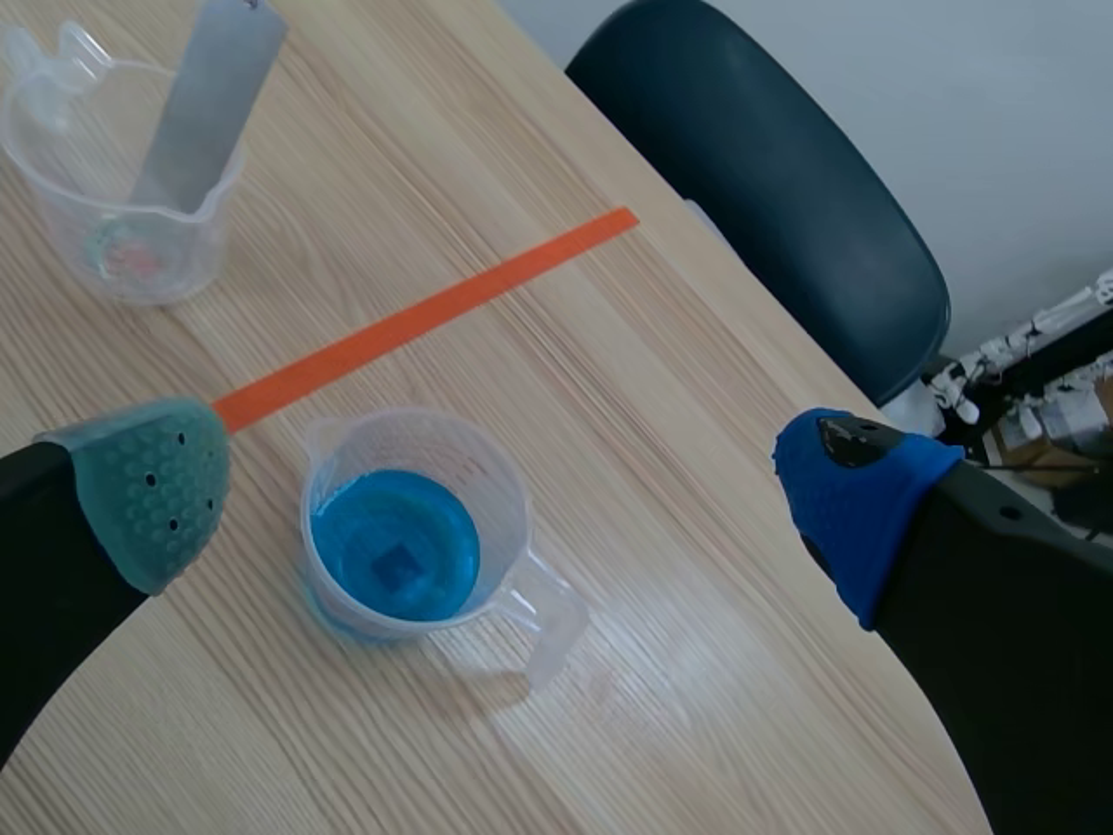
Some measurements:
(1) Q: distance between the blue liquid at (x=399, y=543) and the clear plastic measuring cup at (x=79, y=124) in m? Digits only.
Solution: 0.265
